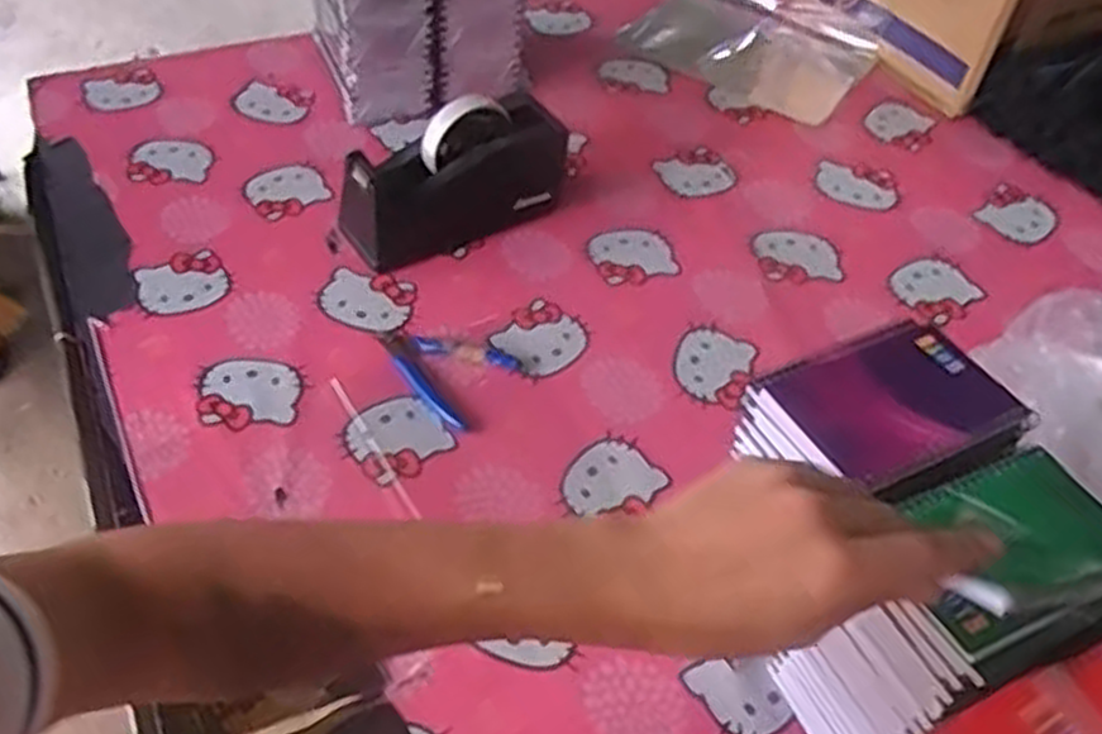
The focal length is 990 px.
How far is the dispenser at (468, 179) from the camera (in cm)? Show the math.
Edge pixels: (337, 227), (568, 139)
True size across the view ≈ 22.0 cm
Size in the image = √((568 − 337)² + (227 − 139)²) = 247 px
Distance = focal length × true size ÷ size in the image = 990 × 22.0 ÷ 247 = 88.2 cm
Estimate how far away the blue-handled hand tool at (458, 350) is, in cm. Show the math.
Edge pixels: (378, 338), (522, 369)
True size across the view ≈ 11.9 cm
Size in the image = √((522 − 378)² + (369 − 338)²) = 147 px
Distance = focal length × true size ÷ size in the image = 990 × 11.9 ÷ 147 = 80.1 cm
